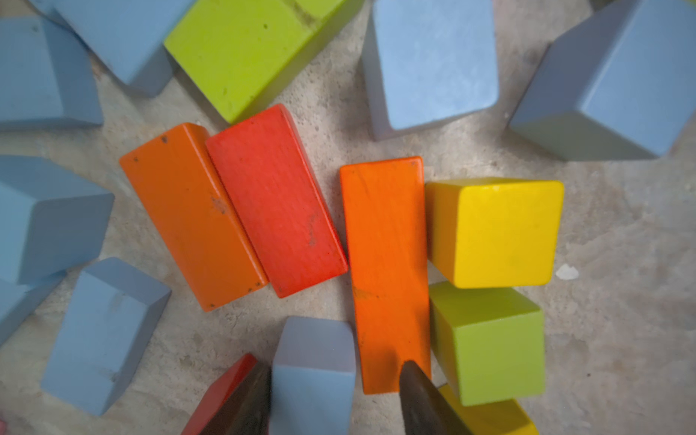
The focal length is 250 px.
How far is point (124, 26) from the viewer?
0.075 metres

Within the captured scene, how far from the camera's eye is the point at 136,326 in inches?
3.74

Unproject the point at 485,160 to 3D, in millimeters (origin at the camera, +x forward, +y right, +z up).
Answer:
(101, 53, 20)

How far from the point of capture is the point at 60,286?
0.105 metres

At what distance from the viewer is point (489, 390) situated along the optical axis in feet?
0.285

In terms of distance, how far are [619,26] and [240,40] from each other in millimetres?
103

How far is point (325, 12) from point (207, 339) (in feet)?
0.420

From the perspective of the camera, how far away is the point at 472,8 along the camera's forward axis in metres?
0.066

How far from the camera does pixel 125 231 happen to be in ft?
0.333

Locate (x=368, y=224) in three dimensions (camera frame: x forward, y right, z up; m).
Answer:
(0.089, 0.007, -0.003)

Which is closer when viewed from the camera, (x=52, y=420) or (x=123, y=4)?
(x=123, y=4)

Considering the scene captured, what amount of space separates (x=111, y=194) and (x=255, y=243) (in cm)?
6.3

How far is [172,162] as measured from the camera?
83 mm

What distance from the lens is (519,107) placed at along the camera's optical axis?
96 mm

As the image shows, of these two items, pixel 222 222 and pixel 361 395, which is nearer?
pixel 222 222

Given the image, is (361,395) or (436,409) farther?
(361,395)

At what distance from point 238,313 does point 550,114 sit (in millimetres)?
134

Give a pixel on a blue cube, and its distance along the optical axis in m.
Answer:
(313,379), 0.085 m
